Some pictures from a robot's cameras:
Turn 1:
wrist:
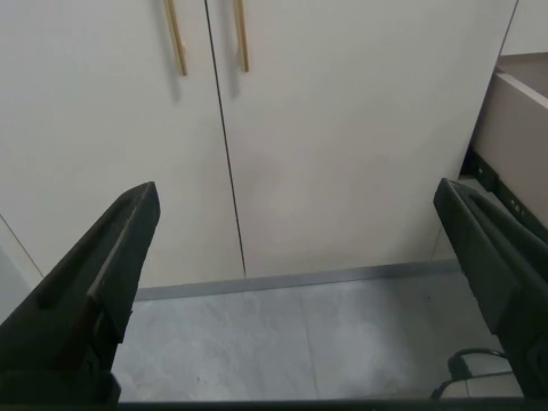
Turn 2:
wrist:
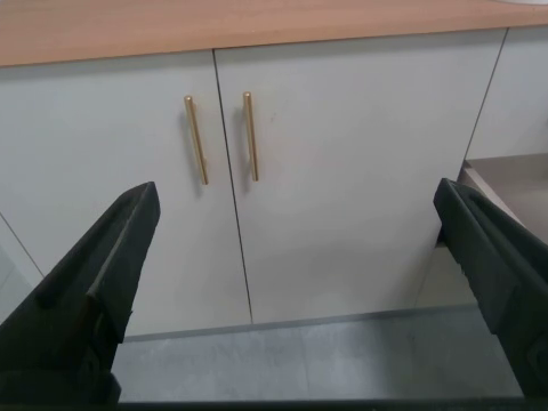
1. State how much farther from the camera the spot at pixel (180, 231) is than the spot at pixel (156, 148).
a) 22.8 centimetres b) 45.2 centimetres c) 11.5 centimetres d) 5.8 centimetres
c
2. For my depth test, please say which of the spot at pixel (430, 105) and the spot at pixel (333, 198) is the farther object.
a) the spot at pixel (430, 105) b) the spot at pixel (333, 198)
b
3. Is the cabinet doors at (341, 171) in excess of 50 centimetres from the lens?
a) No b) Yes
b
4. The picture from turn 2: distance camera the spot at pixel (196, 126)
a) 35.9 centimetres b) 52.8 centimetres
b
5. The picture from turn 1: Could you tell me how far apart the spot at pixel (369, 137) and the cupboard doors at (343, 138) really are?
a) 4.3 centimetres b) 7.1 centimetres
a
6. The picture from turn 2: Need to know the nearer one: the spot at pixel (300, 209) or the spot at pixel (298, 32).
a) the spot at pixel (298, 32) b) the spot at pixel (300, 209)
a
